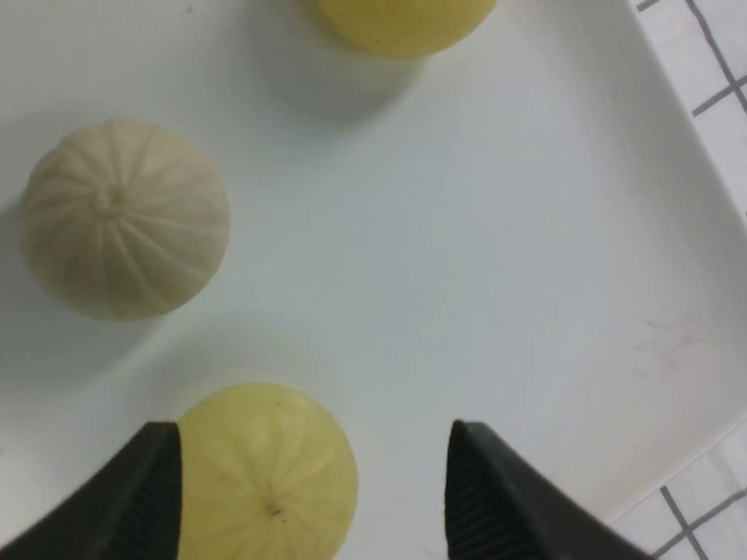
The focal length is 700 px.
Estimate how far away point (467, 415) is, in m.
0.213
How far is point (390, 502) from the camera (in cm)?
20.7
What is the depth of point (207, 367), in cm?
19.8
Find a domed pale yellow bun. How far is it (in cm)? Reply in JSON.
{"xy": [124, 199], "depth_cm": 15.7}
